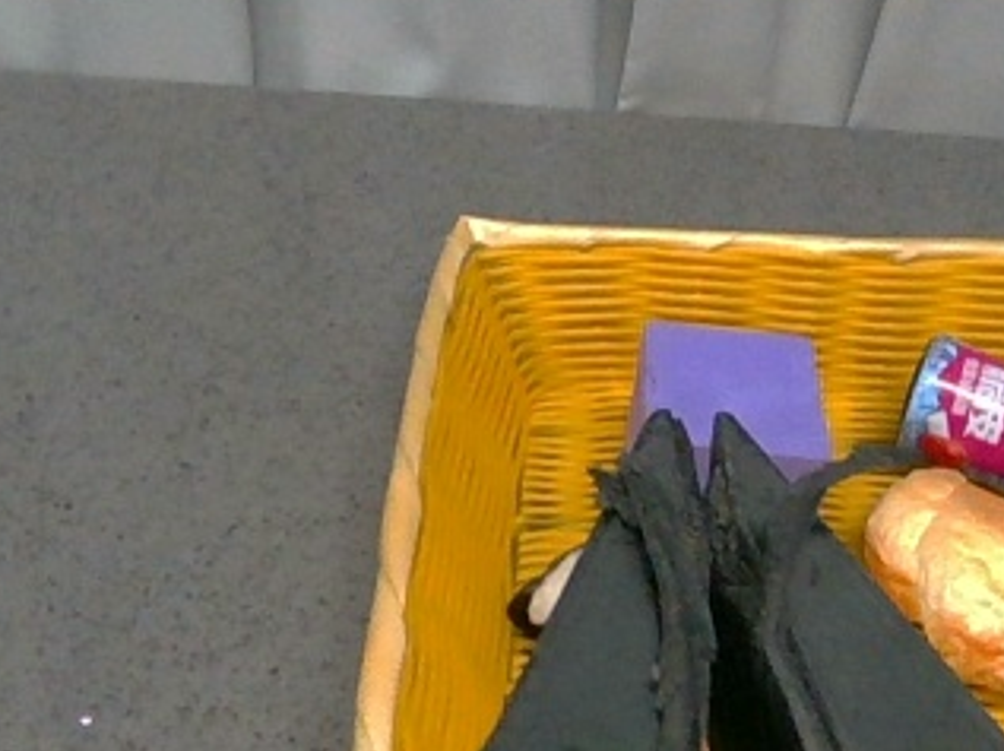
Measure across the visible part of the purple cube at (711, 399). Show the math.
Real size ~ 6.1 cm
Endpoints: (635, 399), (821, 399)
Size in the image = 821 - 635 = 186 px
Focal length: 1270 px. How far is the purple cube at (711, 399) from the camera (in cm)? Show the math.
Depth = focal length * real size / size in the image = 1270 * 6.1 / 186 = 41.7 cm
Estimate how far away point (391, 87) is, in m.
0.690
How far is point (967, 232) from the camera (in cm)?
61.2
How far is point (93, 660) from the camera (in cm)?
38.8
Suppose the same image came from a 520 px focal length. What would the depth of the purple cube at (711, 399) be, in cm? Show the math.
Depth = focal length * real size / size in the image = 520 * 6.1 / 186 = 17.1 cm
